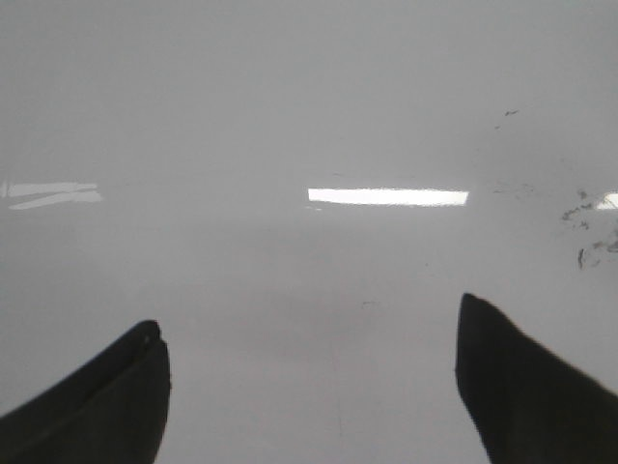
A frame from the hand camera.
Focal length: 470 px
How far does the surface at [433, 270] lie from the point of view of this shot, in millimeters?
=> The camera is 365 mm from the surface at [433, 270].
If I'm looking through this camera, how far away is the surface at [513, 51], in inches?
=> I'd estimate 14.1 in.
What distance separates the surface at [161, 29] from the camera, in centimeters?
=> Looks like 37.8 cm.
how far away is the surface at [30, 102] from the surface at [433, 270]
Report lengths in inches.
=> ~13.7 in
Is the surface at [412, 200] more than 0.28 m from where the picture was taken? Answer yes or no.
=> yes
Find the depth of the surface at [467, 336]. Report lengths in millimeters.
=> Around 109 mm.
